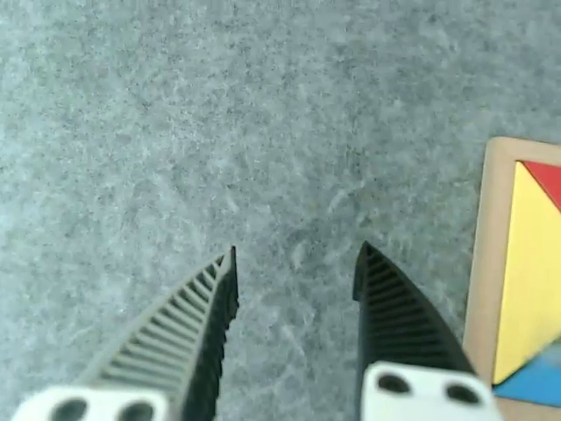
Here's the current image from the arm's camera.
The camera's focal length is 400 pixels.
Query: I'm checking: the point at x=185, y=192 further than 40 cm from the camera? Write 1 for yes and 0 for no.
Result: 0
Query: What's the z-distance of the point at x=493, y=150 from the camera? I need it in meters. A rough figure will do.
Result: About 0.18 m
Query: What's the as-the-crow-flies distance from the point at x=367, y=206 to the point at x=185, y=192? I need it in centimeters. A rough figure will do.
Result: About 8 cm
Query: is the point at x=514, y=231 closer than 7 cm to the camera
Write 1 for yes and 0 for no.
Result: 0
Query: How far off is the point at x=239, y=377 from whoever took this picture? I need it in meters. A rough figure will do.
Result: About 0.17 m
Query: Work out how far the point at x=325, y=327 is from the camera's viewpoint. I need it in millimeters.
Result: About 171 mm
